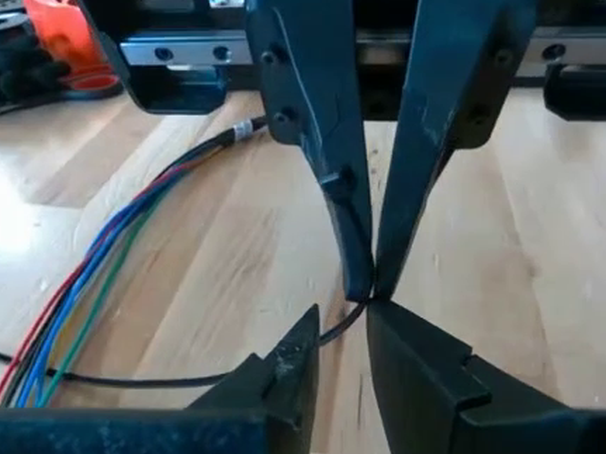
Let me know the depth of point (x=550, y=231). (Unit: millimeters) 262 mm
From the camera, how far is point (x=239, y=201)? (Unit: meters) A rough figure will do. 0.29 m
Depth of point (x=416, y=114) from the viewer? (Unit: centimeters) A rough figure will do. 11 cm
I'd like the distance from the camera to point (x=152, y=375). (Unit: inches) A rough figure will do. 8 in
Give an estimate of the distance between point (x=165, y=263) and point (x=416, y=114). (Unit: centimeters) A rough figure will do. 18 cm
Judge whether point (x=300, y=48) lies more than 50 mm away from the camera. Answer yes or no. yes
